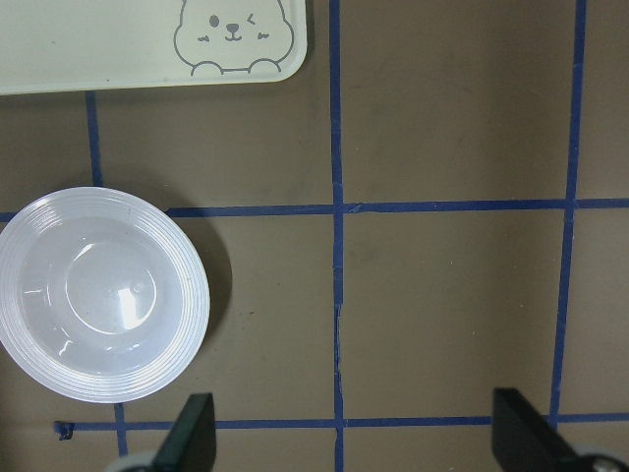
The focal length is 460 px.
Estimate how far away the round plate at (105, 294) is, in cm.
47.9
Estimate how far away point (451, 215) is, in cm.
47.2
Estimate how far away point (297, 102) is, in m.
0.455
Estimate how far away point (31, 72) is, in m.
0.451
